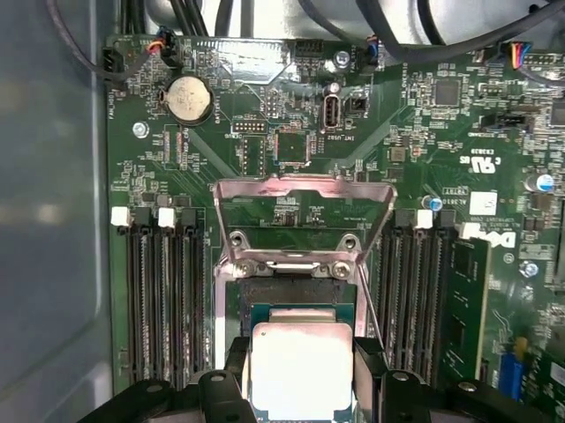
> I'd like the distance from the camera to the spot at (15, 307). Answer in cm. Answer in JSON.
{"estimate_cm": 11}
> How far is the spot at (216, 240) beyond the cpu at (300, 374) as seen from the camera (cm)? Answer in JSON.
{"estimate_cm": 3}
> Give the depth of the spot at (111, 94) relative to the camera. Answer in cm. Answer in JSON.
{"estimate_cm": 17}
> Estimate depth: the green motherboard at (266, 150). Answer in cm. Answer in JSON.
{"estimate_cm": 17}
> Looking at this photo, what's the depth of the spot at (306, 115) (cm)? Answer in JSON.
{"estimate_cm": 17}
